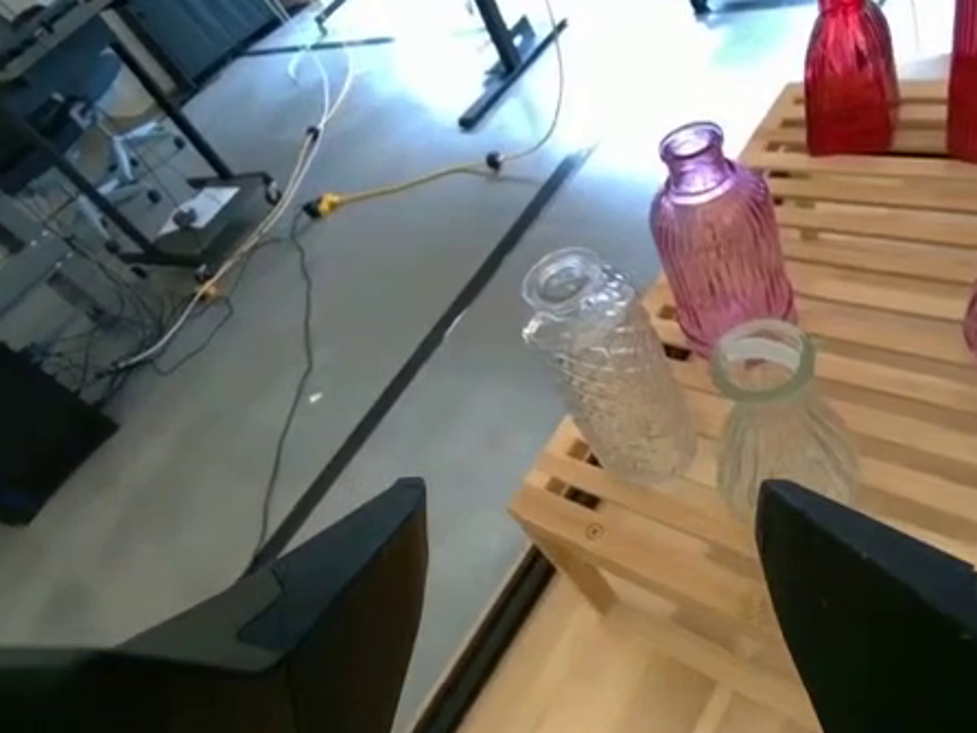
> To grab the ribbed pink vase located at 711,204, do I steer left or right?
Right!
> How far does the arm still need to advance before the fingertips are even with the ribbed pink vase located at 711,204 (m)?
0.247 m more.
